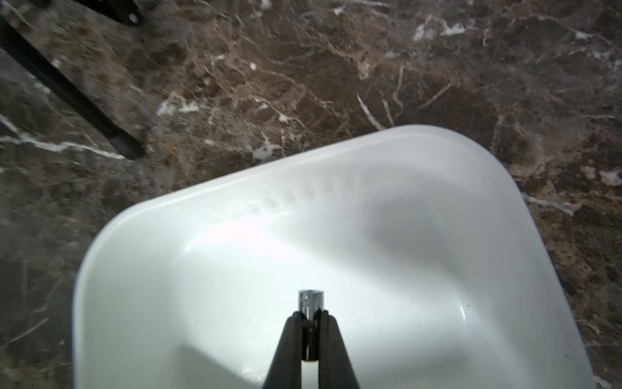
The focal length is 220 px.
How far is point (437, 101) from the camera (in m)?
0.184
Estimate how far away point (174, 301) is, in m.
0.172
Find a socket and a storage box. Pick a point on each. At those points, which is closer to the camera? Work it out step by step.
Socket: pixel (311, 300), depth ≈ 9.8 cm
Storage box: pixel (236, 179), depth ≈ 13.7 cm
Compare the depths: 9.8 < 13.7
Closer: socket
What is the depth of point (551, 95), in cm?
17.3
